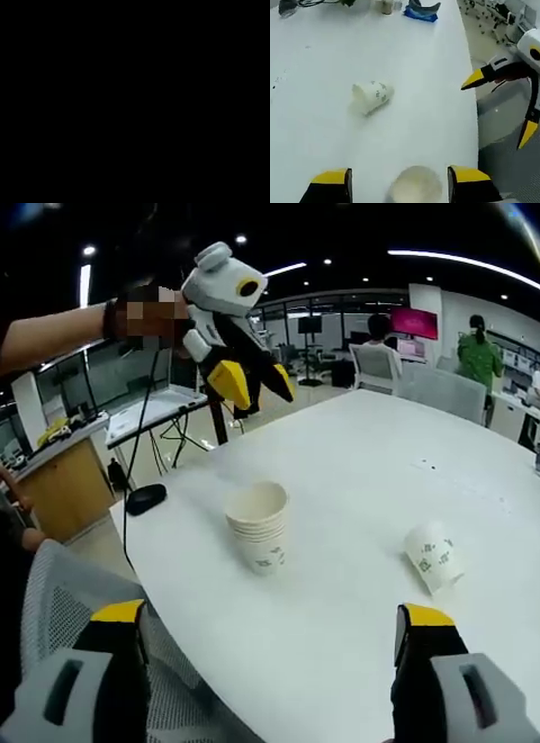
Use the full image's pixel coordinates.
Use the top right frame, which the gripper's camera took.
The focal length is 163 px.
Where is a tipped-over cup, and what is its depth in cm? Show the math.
Location: (371, 96)
Edge pixels: (371, 82), (371, 113)
Size in the image = 113 - 82 = 31 px
Real size ~ 6.9 cm
Distance from the camera = focal length * real size / size in the image = 163 * 6.9 / 31 = 36.3 cm
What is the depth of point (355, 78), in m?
0.448
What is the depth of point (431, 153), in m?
0.348
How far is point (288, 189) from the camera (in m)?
0.232
